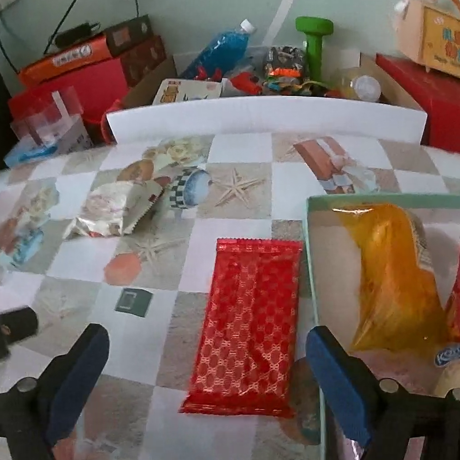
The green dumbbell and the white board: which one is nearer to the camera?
the white board
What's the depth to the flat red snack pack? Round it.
~0.15 metres
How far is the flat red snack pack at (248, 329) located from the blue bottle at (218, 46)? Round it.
~0.49 metres
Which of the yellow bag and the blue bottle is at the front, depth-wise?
the yellow bag
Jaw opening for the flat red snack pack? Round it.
~0.05 metres
